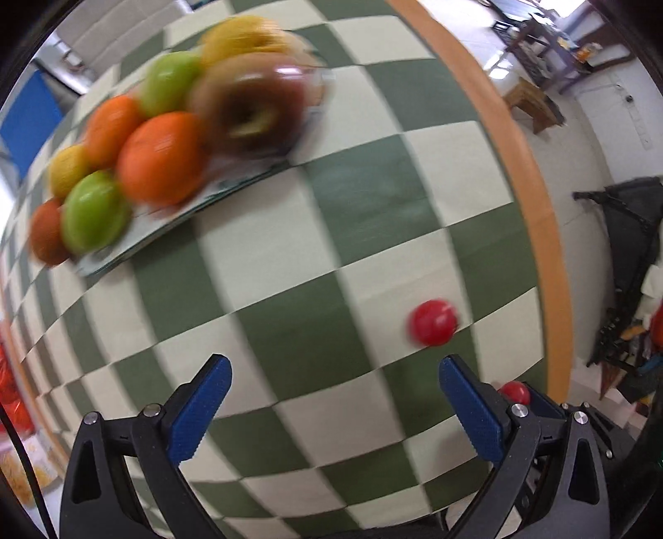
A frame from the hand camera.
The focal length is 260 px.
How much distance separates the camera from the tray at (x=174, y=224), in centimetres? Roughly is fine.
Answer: 13 cm from the camera.
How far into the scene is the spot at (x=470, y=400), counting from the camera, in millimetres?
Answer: 77 mm from the camera.
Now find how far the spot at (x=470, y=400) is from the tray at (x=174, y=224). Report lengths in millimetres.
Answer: About 178 mm.
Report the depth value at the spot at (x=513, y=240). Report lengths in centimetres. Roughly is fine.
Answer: Roughly 16 cm.
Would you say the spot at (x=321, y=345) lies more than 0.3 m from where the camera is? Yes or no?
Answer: no
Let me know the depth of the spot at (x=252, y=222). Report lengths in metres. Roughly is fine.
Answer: Around 0.16 m.
